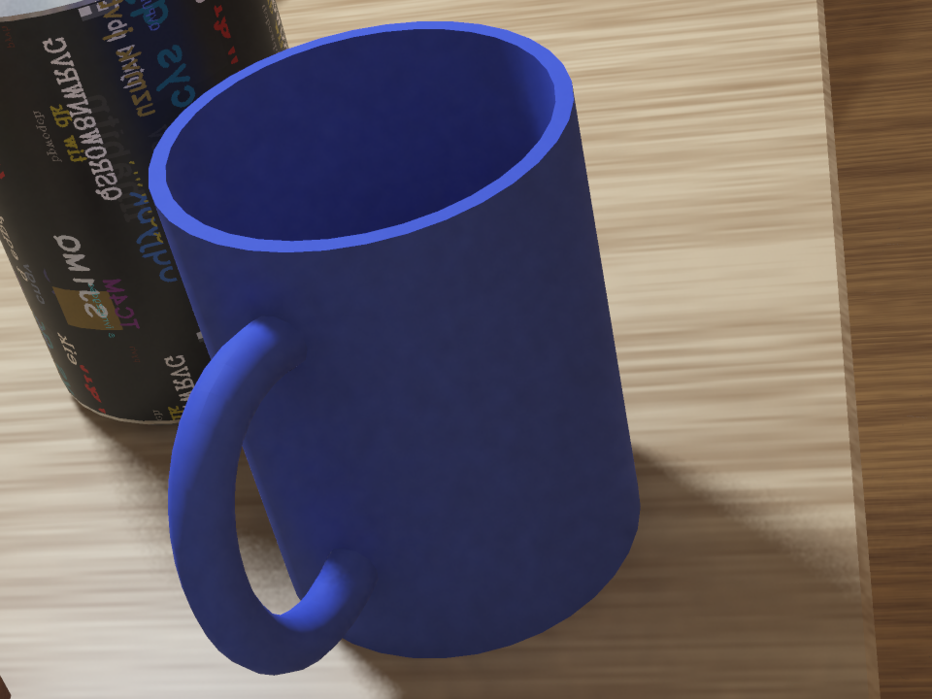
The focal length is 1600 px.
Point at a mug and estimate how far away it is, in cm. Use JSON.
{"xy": [395, 347], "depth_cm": 25.2}
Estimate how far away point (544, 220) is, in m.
0.254
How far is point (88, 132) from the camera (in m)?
0.314
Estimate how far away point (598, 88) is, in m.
0.452
